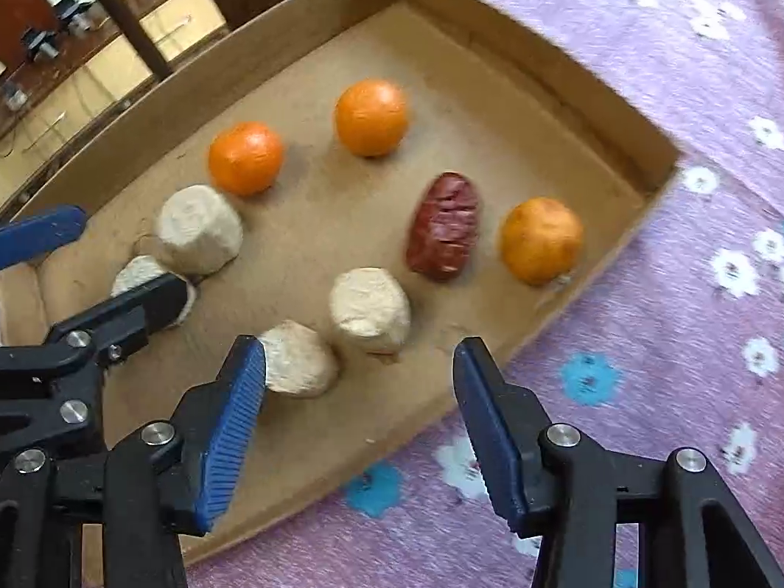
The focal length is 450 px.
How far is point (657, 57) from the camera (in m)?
0.218
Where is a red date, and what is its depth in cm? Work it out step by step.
Pixel: (443, 233)
Edges: (425, 275), (465, 177)
Apparent size = √((465 − 425)² + (275 − 177)²) = 106 px
True size ≈ 4.3 cm
Depth = focal length × true size ÷ apparent size = 450 × 4.3 ÷ 106 = 18.3 cm
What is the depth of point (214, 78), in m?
0.239
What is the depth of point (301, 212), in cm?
21.1
